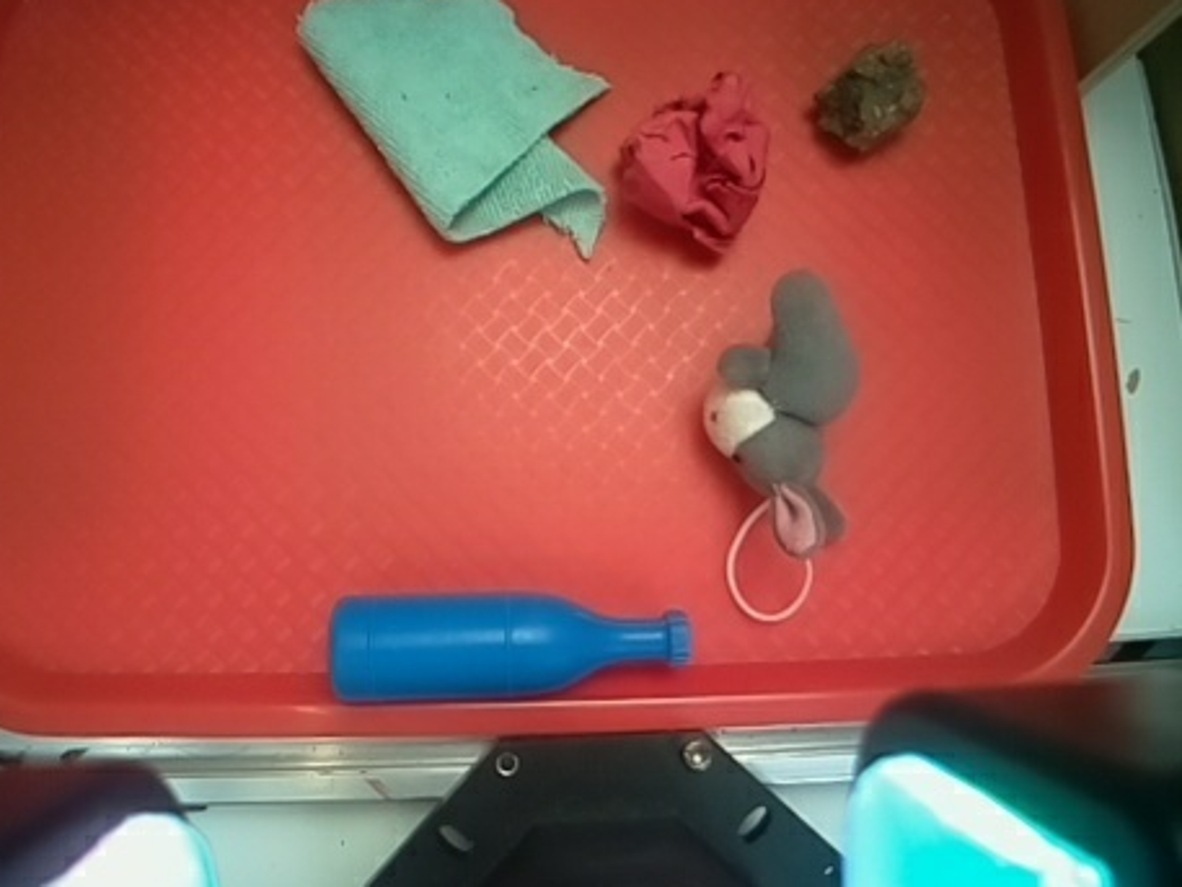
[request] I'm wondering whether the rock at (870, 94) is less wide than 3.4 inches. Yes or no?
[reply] yes
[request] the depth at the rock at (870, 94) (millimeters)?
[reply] 287
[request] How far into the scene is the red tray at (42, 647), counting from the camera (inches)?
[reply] 11.0
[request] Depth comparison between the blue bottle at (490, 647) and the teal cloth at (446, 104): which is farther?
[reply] teal cloth
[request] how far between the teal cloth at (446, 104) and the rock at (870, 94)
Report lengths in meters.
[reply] 0.147
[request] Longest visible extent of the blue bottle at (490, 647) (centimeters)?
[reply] 10.8
